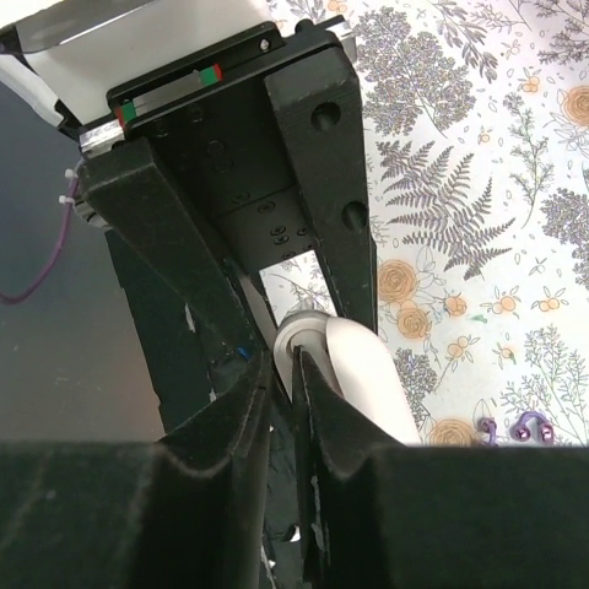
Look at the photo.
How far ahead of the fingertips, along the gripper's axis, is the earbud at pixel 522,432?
Still 87 millimetres.
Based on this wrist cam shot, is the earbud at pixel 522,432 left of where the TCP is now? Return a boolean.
false
